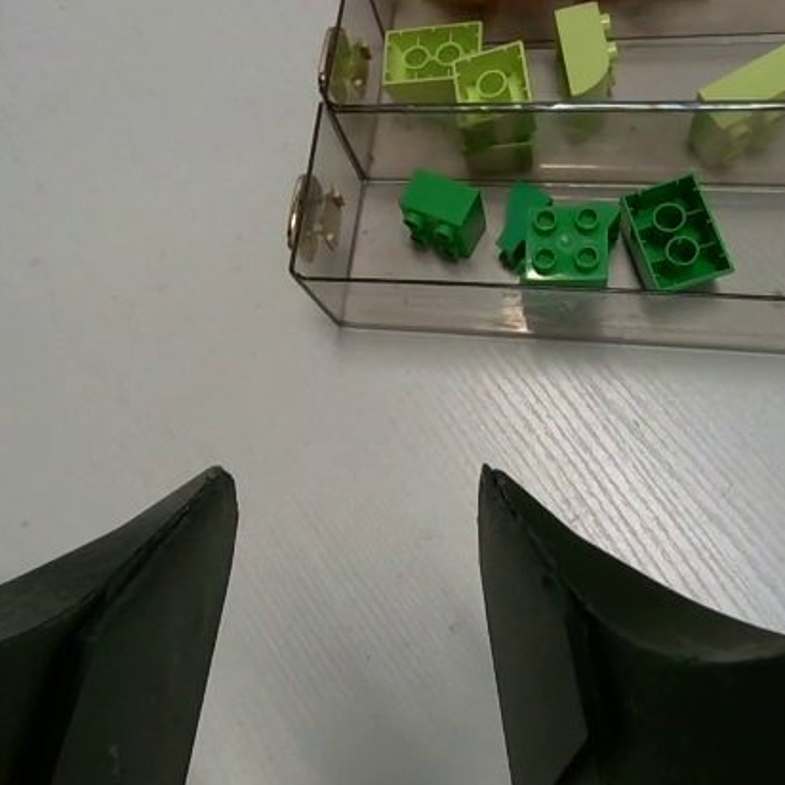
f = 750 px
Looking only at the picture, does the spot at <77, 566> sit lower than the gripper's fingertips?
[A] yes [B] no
[A]
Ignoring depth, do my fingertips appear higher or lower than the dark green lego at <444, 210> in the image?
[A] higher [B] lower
[B]
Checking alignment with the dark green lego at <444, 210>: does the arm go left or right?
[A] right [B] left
[A]
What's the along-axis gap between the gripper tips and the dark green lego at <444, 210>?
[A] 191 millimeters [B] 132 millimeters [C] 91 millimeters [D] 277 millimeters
[A]
